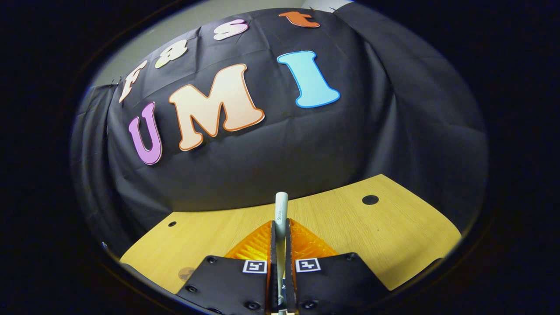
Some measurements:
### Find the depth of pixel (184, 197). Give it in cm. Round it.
I'd estimate 50 centimetres.

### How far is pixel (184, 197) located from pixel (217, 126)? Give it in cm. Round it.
39 centimetres

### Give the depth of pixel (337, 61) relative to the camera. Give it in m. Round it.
Its depth is about 0.40 metres.

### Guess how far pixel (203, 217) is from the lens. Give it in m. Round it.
Looks like 0.52 metres.

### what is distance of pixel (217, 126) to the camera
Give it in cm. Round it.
It's roughly 44 centimetres from the lens.

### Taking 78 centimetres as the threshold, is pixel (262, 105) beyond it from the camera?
no

